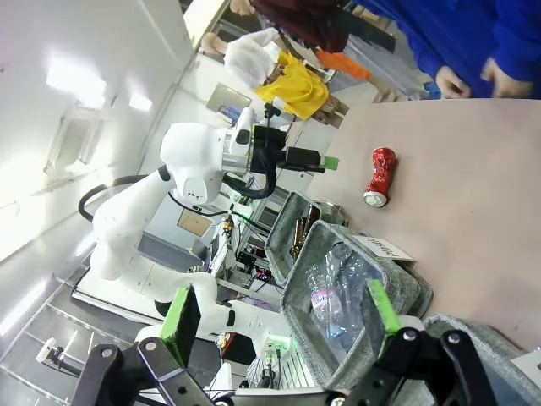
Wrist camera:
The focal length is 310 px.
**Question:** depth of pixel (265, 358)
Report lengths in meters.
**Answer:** About 0.989 m.

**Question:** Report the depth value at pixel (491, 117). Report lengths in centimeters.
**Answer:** About 40.3 cm from the camera.

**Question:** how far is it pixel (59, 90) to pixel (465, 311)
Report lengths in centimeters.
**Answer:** Roughly 312.5 cm in a straight line.

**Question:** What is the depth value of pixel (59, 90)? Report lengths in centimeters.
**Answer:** It's roughly 218.3 cm from the lens.

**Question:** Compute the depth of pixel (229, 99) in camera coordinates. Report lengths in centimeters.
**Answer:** Looks like 577.6 cm.

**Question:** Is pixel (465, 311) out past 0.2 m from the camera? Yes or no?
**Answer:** Yes.

